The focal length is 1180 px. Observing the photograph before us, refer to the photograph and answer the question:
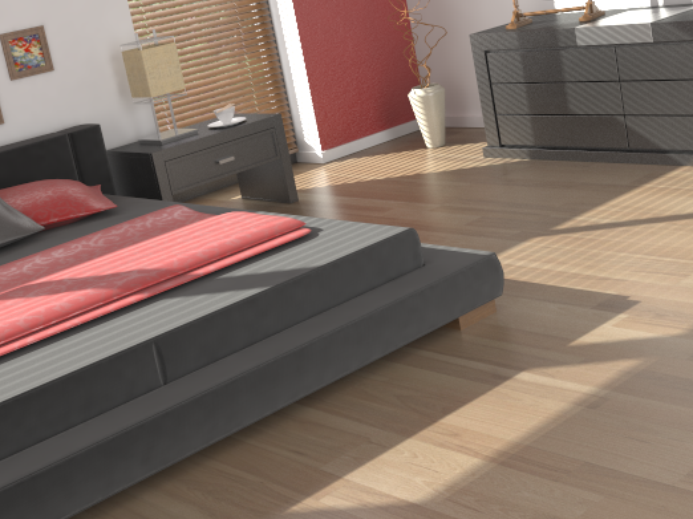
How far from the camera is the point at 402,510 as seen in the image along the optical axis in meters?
2.55

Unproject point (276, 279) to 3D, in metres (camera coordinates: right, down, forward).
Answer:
(-0.19, 0.05, 3.28)

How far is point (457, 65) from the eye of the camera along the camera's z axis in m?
6.46

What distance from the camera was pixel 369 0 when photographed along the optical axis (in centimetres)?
643

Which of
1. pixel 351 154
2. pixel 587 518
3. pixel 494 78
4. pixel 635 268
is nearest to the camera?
pixel 587 518

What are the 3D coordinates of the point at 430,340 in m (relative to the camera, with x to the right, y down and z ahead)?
(0.25, 0.24, 3.48)

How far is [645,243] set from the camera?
3.95 metres

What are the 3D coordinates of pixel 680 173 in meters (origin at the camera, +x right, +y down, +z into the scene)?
(1.36, -0.35, 4.73)

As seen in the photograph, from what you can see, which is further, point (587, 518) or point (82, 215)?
point (82, 215)

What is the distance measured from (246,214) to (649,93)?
1.95 metres

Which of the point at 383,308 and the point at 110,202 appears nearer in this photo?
the point at 383,308

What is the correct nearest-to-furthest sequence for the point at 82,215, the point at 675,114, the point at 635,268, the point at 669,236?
the point at 635,268 < the point at 669,236 < the point at 82,215 < the point at 675,114

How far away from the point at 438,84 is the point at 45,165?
210 centimetres

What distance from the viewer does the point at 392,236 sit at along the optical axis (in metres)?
3.48

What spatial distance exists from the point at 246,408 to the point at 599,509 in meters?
0.98

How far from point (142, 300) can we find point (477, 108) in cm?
351

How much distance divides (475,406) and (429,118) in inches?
130

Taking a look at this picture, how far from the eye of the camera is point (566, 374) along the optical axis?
3046 mm

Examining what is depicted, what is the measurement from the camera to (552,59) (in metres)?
5.20

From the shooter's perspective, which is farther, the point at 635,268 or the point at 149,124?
the point at 149,124

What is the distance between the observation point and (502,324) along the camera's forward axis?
3484 millimetres

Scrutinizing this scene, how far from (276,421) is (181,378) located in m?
0.28

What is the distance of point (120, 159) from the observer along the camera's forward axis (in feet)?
17.3
